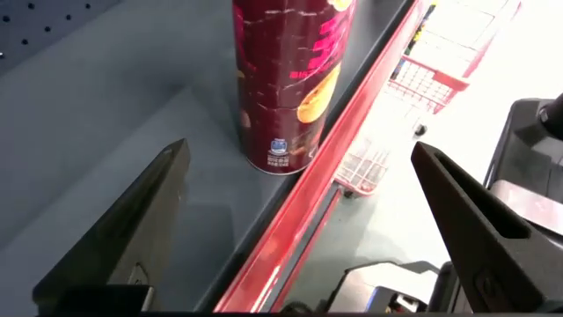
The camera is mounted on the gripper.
- Along the viewing direction, how far away is the spot at (x=318, y=286)? No need to be exact. Tell me briefly.
- I'd estimate 107 cm.
- Ranking the spot at (x=78, y=22) and the spot at (x=557, y=290) by distance from the camera, which comes out farther? Tell me briefly.
- The farther one is the spot at (x=78, y=22).
- In this image, is the spot at (x=285, y=86) over 8.9 cm away from the camera? (yes/no)
- yes
- what is distance of the spot at (x=413, y=257) to the camera
No need to be exact. Tell me briefly.
- Maybe 117 cm.
